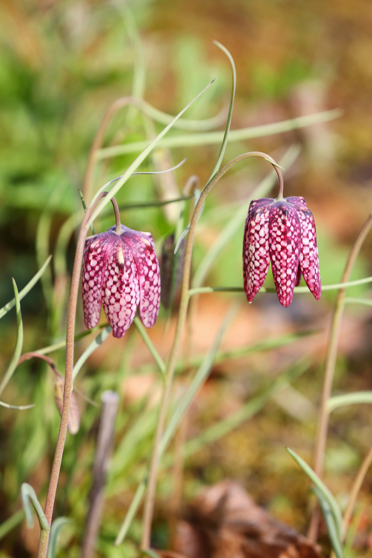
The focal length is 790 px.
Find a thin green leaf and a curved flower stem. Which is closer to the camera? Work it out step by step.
Thin green leaf: pixel (219, 135), depth ≈ 31.4 cm
Curved flower stem: pixel (177, 341), depth ≈ 26.1 cm
Depths: 26.1 < 31.4
Closer to the camera: curved flower stem
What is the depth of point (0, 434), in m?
0.423
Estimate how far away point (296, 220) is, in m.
0.242
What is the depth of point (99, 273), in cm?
24.0
